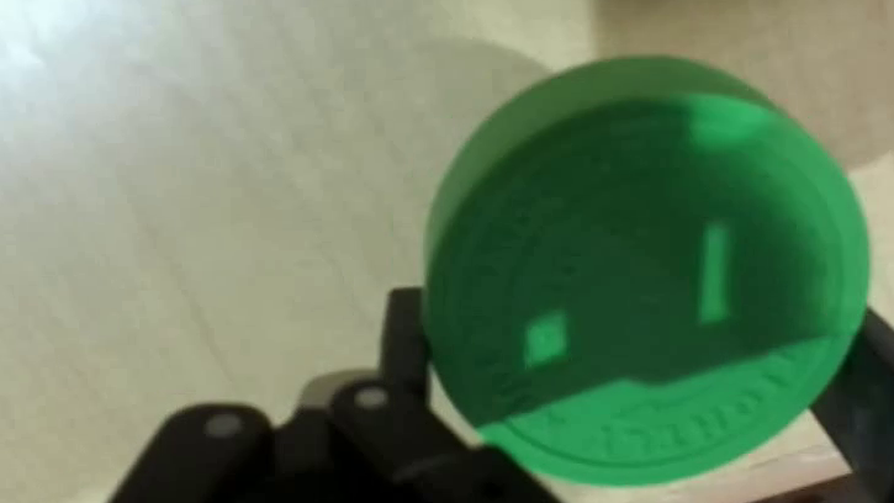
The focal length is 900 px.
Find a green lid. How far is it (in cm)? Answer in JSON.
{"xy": [650, 393], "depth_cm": 14.7}
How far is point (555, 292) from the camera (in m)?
0.138
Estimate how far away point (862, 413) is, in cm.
14.2
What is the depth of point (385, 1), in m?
0.201
